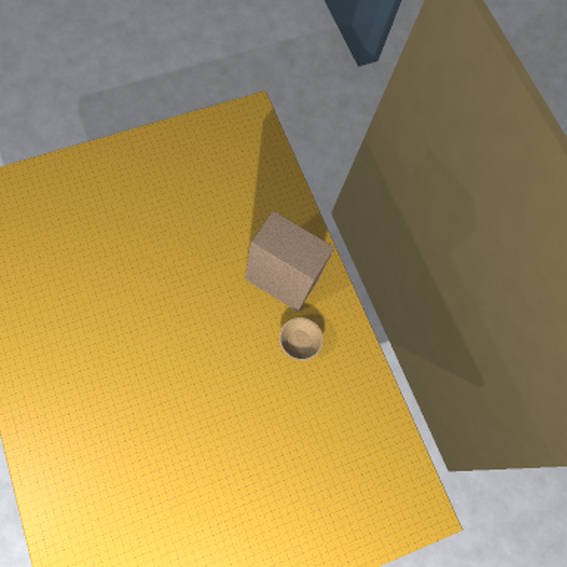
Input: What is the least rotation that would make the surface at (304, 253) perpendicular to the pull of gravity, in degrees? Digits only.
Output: 0
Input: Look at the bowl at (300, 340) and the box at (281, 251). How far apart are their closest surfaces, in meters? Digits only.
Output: 0.019
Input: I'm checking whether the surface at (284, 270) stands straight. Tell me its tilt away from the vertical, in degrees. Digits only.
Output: 1
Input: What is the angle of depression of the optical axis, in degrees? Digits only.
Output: 70
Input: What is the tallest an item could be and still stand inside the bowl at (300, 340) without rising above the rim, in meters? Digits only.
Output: 0.022
